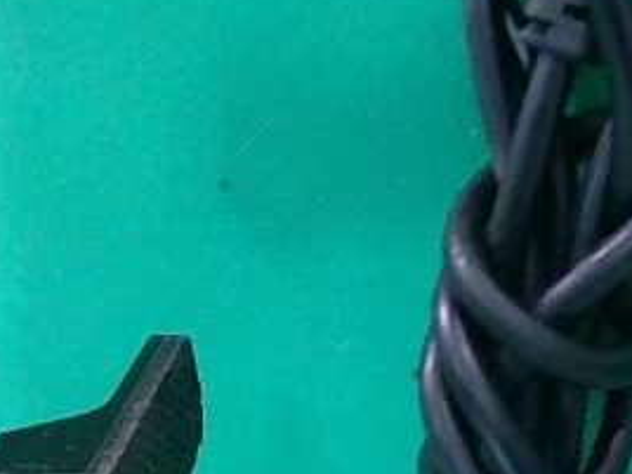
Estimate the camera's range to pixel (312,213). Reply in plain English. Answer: The camera is 20.3 centimeters from pixel (312,213).
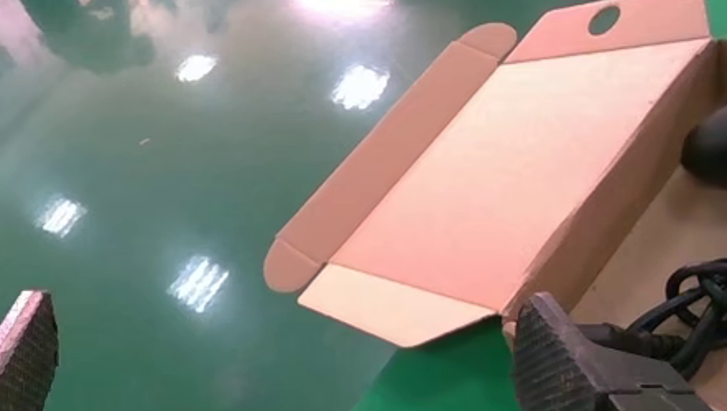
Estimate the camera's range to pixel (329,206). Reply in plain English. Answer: The camera is 58.0 centimeters from pixel (329,206).
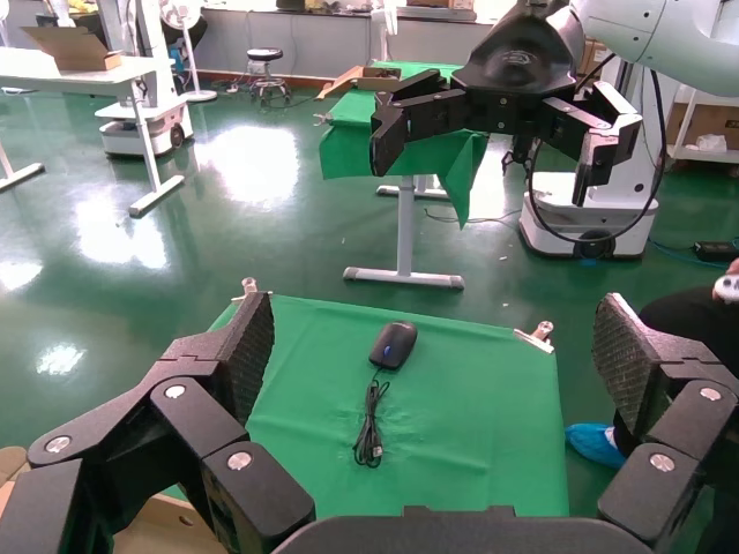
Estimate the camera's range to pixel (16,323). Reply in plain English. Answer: The camera is 226.4 centimeters from pixel (16,323).
